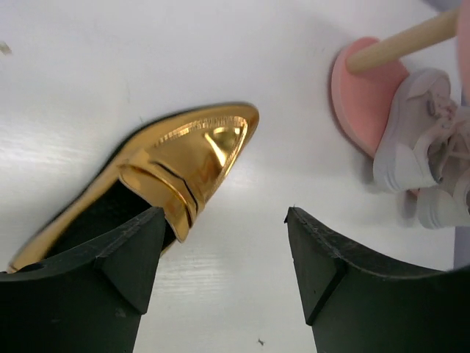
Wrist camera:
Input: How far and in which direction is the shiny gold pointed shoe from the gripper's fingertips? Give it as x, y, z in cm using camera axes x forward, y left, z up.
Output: (11.8, 5.5, 3.1)
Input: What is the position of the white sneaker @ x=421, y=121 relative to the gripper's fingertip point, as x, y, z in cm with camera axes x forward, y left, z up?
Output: (28.4, -28.7, 10.6)
